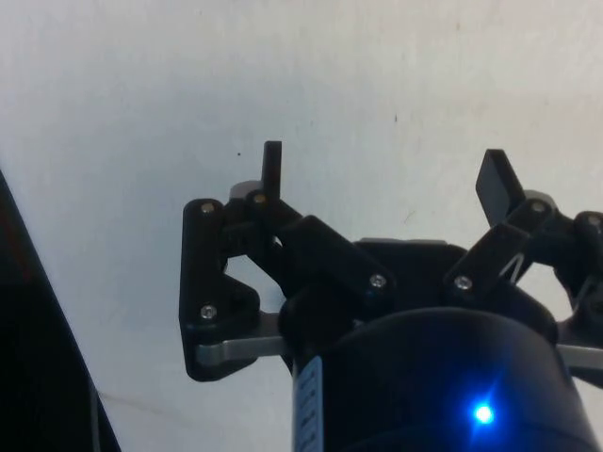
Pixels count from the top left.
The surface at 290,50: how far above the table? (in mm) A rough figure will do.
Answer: 0 mm
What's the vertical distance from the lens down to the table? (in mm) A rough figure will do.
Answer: 369 mm
